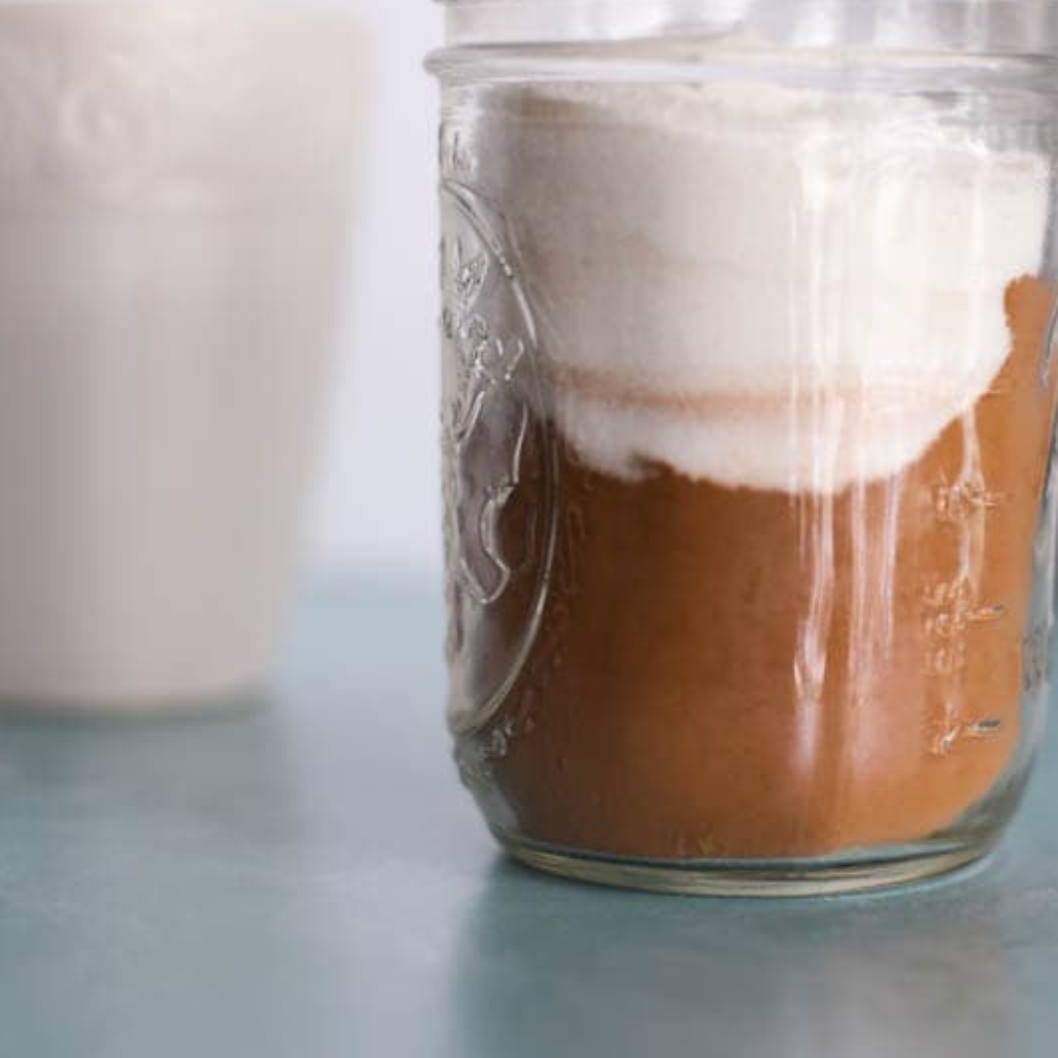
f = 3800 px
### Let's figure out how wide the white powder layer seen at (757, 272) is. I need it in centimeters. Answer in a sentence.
The breadth of the white powder layer seen at (757, 272) is about 6.2 cm.

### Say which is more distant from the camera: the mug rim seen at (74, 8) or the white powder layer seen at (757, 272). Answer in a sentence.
Of the mug rim seen at (74, 8) and the white powder layer seen at (757, 272), the one sitting further away is the mug rim.

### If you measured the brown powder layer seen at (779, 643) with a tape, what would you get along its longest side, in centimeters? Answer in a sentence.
The object referred to as the brown powder layer seen at (779, 643) is roughly 7.8 cm long.

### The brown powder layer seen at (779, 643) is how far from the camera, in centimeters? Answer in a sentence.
The brown powder layer seen at (779, 643) sits 47.3 cm from the camera.

